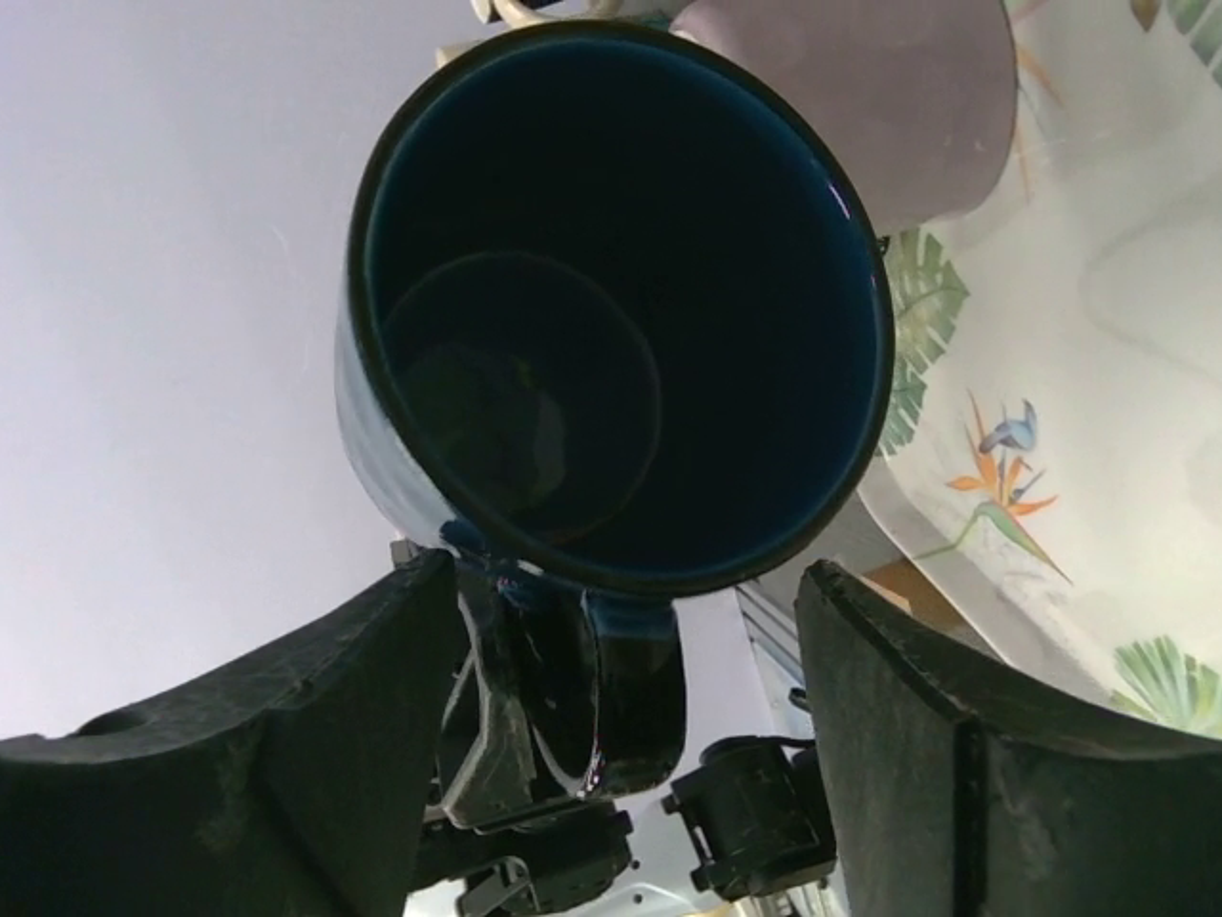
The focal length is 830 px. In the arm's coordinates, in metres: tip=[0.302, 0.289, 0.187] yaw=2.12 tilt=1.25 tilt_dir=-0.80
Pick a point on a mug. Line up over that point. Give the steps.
Mug: at (615, 325)
Where the gripper would land: (710, 541)
Offset right in the picture ≈ -0.062 m
Offset up in the picture ≈ -0.013 m, after correcting for the viewing angle (in raw pixels, the point is above the landing spot)
Picture right, in the arm's axes = (cos(yaw), sin(yaw)) = (cos(2.12), sin(2.12)) = (-0.522, 0.853)
Picture up, in the arm's axes = (-sin(yaw), cos(yaw)) = (-0.853, -0.522)
Move = offset right × picture right + offset up × picture up = -0.062 × (-0.522, 0.853) + (-0.013) × (-0.853, -0.522) = (0.043, -0.046) m
New position = tip + move = (0.302, 0.289) + (0.043, -0.046) = (0.345, 0.243) m
Length of the move = √(0.043² + (-0.046)²) = 0.063 m
Lined up before the move (within 0.02 m)? 0.063 ≥ 0.02, so no
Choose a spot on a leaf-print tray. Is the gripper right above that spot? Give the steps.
Leaf-print tray: at (1161, 486)
Where the gripper would land: (710, 541)
Offset right in the picture ≈ 0.000 m
Offset up in the picture ≈ -0.075 m, after correcting for the viewing angle (in raw pixels, the point is above the landing spot)
Picture right, in the arm's axes = (cos(yaw), sin(yaw)) = (cos(2.12), sin(2.12)) = (-0.522, 0.853)
Picture up, in the arm's axes = (-sin(yaw), cos(yaw)) = (-0.853, -0.522)
Move = offset right × picture right + offset up × picture up = 0.000 × (-0.522, 0.853) + (-0.075) × (-0.853, -0.522) = (0.064, 0.039) m
New position = tip + move = (0.302, 0.289) + (0.064, 0.039) = (0.366, 0.328) m
Length of the move = √(0.064² + 0.039²) = 0.075 m
Lined up (within 0.02 m)? 0.075 ≥ 0.02, so no
